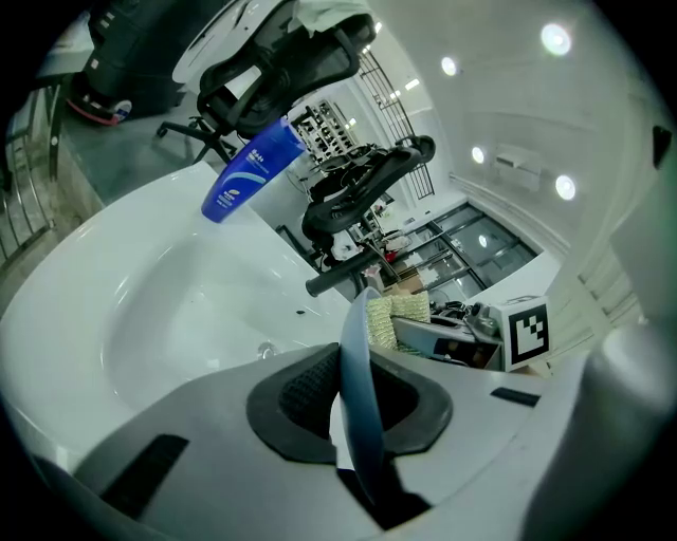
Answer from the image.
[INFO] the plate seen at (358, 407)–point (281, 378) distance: 55 mm.
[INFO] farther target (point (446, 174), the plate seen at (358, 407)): Point (446, 174).
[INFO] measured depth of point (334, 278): 350 mm.
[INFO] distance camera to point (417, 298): 196 mm.
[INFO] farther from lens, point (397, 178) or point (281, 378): Point (397, 178).
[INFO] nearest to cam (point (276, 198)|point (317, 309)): Point (317, 309).
